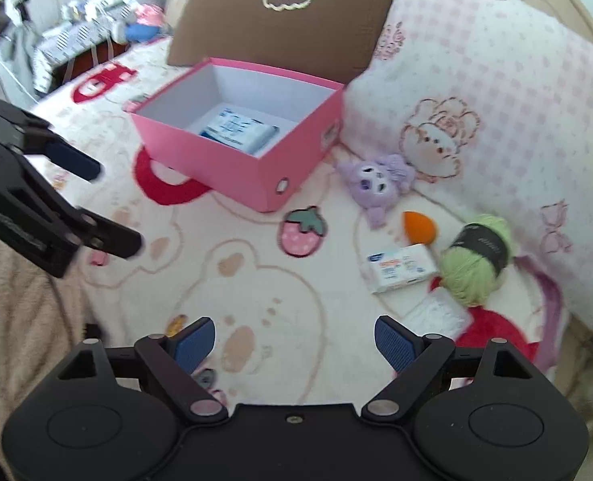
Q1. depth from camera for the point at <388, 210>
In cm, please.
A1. 37.8

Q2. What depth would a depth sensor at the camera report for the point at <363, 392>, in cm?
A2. 25.9

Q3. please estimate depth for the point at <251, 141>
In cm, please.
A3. 44.1

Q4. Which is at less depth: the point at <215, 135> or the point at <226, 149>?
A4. point at <226, 149>

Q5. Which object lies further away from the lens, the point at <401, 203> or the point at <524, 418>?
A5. point at <401, 203>

